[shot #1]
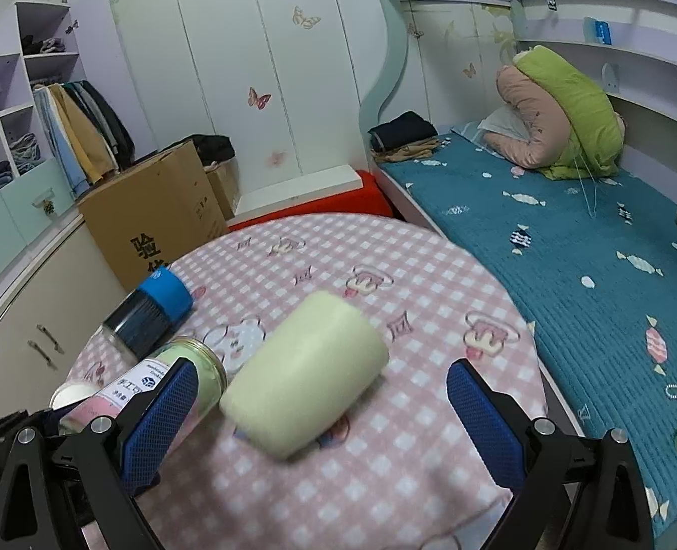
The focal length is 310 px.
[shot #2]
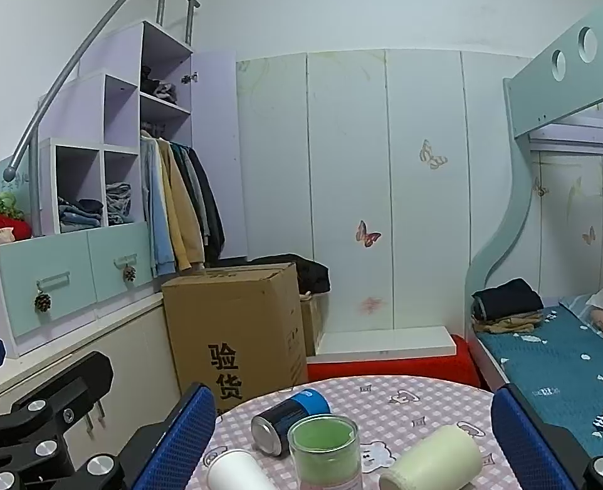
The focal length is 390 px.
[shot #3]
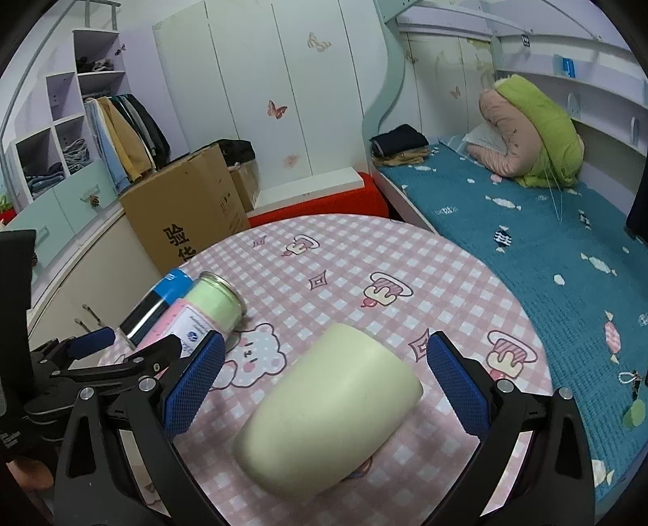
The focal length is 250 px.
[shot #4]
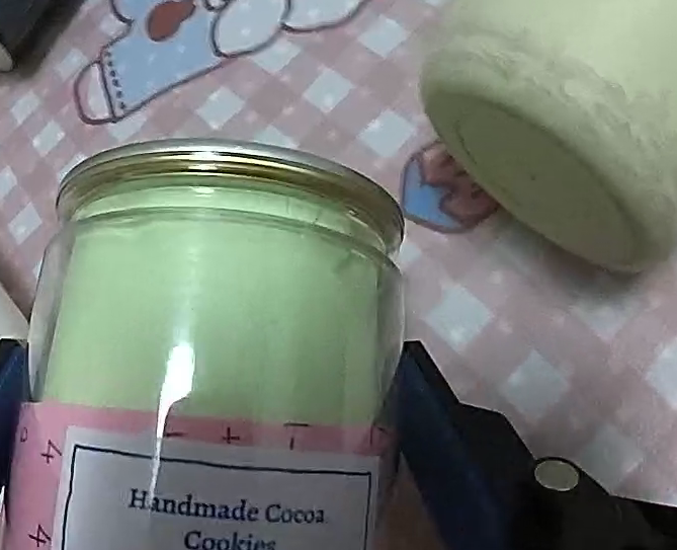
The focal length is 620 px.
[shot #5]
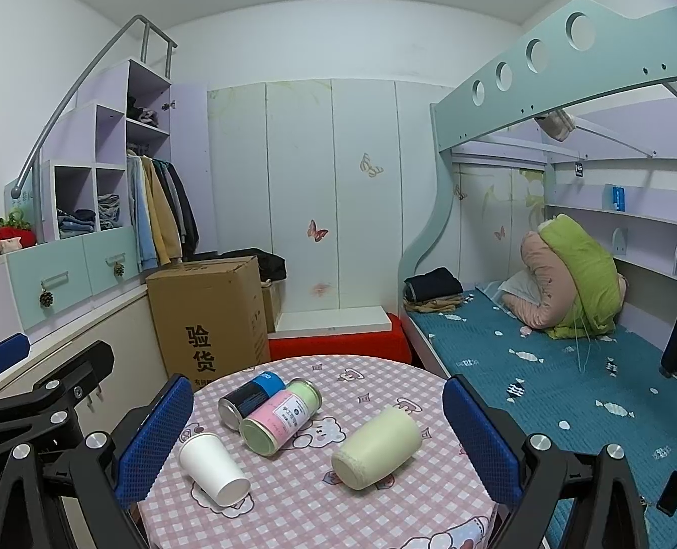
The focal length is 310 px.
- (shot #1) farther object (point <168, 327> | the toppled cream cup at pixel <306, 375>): point <168, 327>
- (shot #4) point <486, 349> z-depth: 137 mm
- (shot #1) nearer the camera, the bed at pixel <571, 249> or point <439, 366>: point <439, 366>
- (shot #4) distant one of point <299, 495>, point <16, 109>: point <16, 109>
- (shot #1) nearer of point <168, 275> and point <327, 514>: point <327, 514>
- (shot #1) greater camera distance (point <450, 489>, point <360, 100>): point <360, 100>
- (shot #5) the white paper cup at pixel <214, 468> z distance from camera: 296 mm
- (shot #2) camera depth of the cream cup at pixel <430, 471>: 335 mm
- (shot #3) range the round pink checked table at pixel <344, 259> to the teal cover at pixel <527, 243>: 698 mm
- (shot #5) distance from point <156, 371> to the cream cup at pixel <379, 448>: 1203 mm
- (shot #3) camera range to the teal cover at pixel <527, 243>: 607 mm
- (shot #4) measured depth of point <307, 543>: 80 mm
